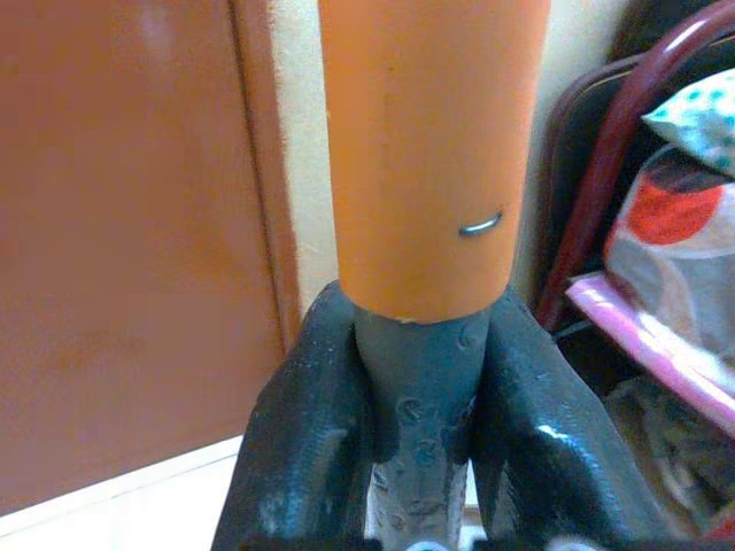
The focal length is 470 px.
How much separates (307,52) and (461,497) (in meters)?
0.60

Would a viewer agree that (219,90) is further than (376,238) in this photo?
Yes

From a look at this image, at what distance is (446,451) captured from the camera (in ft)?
0.25

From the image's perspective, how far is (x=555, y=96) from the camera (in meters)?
0.73

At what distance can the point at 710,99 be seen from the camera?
1.945 ft

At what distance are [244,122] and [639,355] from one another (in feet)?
2.25

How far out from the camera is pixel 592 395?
0.06 m

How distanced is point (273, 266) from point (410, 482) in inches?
28.11

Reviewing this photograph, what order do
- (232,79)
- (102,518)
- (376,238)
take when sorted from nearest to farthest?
(376,238), (232,79), (102,518)

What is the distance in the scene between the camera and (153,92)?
0.54 m

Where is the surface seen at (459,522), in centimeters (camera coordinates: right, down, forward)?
(1.7, 4.8, 8.9)

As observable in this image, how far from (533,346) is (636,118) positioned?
75.2 cm

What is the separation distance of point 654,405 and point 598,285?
0.756 ft

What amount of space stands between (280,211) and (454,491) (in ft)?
2.16

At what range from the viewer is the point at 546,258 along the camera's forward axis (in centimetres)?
87.4

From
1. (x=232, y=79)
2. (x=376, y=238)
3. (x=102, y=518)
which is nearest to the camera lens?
(x=376, y=238)

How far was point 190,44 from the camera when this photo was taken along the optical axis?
52.7 centimetres

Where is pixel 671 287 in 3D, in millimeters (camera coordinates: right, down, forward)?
(443, 21, 685)

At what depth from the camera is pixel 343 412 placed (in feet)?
0.20

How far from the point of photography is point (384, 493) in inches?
3.30

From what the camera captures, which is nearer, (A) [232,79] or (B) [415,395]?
(B) [415,395]

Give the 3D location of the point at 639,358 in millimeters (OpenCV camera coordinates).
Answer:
(424, 135, 734)

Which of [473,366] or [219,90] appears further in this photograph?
[219,90]
